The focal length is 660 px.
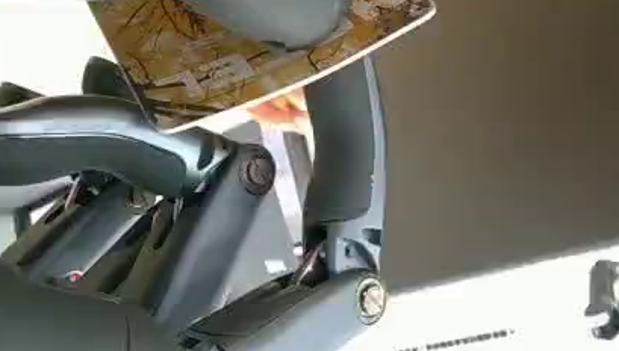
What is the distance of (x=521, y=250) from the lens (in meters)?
0.24

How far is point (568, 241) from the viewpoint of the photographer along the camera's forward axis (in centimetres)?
23.2

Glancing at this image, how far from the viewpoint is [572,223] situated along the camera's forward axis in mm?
234

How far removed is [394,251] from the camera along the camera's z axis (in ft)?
0.90

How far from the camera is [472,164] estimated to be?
26.5cm

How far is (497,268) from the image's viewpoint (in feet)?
0.80

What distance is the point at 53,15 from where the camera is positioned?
0.45m

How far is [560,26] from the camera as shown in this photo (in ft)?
0.86

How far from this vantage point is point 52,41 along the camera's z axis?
1.574 ft
